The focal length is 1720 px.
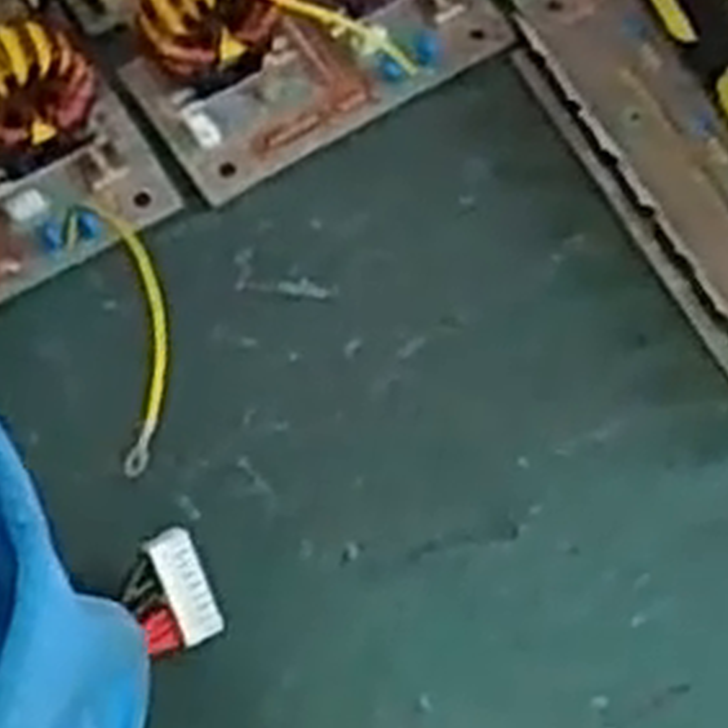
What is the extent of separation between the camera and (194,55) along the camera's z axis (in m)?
0.62

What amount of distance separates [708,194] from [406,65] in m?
0.12

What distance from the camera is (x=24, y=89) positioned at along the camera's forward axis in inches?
23.72

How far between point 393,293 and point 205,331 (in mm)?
67

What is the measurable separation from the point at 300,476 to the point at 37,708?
0.22m

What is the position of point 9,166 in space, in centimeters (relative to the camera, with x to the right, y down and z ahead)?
(-12.3, -6.8, 62.9)

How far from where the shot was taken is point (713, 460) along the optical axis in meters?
0.58

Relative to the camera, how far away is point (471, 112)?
0.64 meters

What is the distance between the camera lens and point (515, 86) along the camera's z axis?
0.64 metres

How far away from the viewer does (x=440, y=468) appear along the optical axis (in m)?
0.58

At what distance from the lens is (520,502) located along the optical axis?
22.70 inches

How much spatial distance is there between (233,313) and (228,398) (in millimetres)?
32

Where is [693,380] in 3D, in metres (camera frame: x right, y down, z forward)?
(0.114, 0.005, 0.592)

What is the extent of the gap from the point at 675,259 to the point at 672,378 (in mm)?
41

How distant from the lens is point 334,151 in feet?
2.08

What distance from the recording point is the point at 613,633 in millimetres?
552

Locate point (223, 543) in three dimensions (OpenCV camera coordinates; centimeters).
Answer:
(-4.6, 5.9, 56.8)

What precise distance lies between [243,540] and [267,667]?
0.141ft
